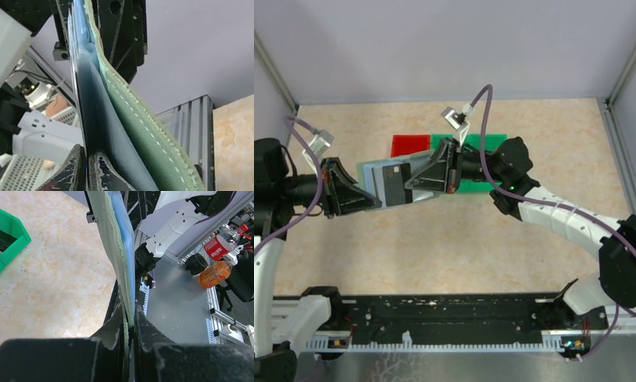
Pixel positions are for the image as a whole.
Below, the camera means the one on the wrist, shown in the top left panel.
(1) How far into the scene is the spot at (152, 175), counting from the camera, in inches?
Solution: 5 inches
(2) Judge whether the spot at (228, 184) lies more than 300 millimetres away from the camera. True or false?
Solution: true
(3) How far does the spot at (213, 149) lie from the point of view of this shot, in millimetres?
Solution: 639 millimetres
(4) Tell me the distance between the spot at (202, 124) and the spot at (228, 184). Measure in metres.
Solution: 0.18 metres
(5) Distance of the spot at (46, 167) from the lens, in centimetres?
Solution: 97 centimetres
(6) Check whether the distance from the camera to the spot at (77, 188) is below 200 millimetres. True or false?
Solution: true
